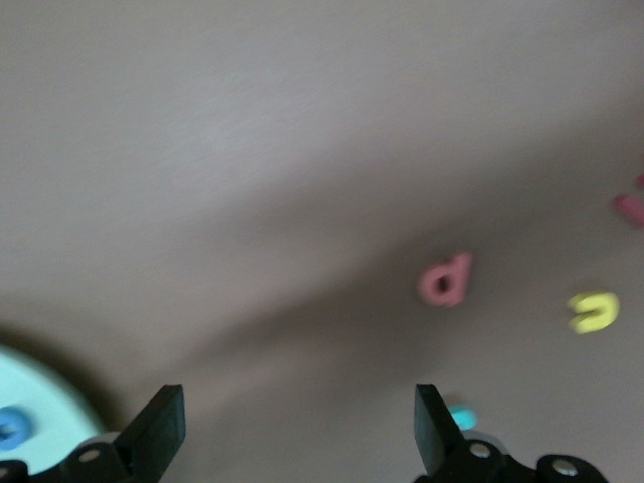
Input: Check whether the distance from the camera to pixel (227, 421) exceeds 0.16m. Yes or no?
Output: yes
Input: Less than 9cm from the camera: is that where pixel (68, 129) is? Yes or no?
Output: no
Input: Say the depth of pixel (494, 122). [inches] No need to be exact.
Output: 9in
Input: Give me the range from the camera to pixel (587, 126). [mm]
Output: 229mm
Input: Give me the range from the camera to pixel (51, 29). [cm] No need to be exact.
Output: 20cm
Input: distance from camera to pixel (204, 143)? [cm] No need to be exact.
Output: 22cm
